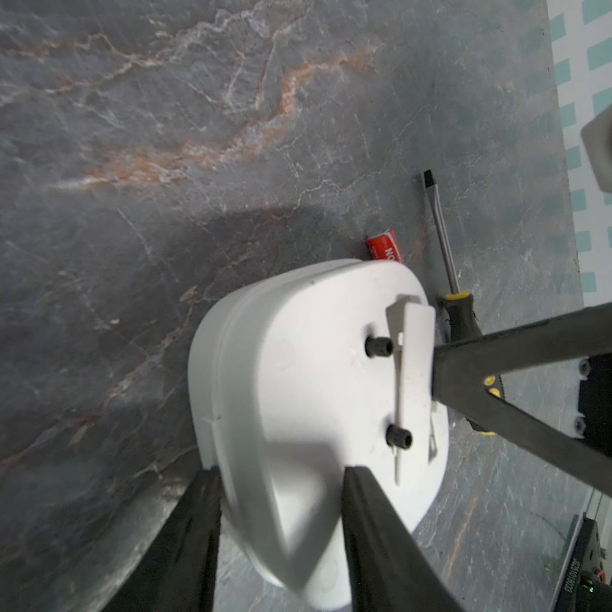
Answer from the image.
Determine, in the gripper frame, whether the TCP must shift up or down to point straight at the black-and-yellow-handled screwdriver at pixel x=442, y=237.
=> up
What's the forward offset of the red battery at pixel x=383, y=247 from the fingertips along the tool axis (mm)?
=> 98 mm
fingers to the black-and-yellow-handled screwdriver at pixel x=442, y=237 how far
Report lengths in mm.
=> 180 mm
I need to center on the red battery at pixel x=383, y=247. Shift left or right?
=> right
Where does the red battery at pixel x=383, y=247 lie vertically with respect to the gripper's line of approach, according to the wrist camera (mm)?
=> 32 mm up
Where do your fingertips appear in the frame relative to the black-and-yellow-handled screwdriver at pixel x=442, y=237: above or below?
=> below
